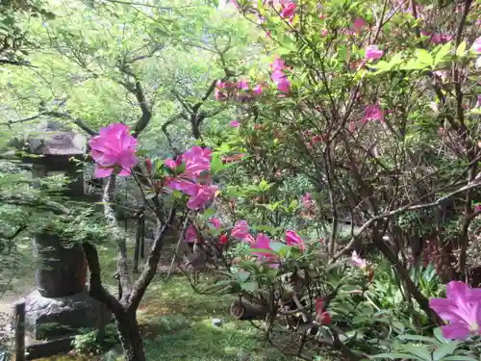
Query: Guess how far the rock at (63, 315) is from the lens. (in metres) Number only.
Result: 3.92
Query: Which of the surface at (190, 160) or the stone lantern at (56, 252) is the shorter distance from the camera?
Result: surface at (190, 160)
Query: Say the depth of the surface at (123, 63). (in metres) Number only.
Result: 3.56
